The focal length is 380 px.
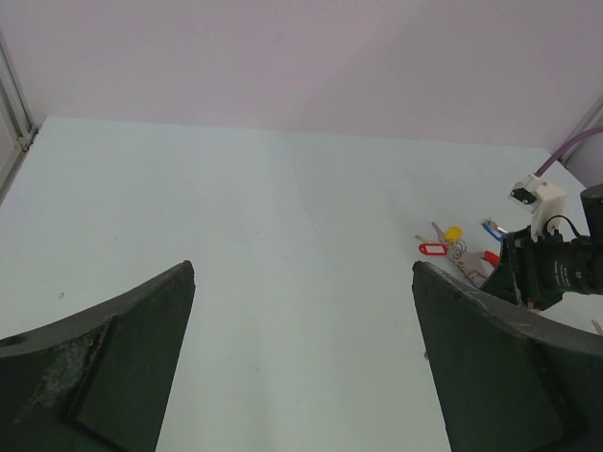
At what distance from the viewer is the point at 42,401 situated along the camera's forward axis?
6.5 cm

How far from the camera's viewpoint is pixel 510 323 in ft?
0.29

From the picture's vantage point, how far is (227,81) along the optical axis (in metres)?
0.65

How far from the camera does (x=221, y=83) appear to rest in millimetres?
650

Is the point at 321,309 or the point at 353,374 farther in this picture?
the point at 321,309

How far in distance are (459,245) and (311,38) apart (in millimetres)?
422

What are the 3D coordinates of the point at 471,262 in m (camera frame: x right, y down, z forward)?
(0.271, 0.058, 0.591)

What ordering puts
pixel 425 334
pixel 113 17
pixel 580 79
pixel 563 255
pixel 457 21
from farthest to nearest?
pixel 580 79
pixel 457 21
pixel 113 17
pixel 563 255
pixel 425 334

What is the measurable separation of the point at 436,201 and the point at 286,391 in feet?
1.47

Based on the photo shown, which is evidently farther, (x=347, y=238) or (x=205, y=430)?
(x=347, y=238)

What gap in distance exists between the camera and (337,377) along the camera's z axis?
0.42 meters

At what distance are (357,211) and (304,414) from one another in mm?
335

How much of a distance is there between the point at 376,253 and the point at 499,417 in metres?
0.49

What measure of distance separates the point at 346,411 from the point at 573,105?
859 mm

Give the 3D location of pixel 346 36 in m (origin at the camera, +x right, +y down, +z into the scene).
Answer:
(0.076, -0.320, 0.631)

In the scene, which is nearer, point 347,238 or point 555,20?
point 347,238

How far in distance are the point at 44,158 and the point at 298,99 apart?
16.80 inches

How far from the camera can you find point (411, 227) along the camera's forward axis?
62.1 cm

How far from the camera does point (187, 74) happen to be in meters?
0.63

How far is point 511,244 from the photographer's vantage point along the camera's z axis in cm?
46.4

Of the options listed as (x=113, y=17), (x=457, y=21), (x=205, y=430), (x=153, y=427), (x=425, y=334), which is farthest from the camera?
(x=457, y=21)

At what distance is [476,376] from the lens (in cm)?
9.4

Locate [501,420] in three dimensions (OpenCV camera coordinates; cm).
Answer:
(4.5, 4.3, 8.2)
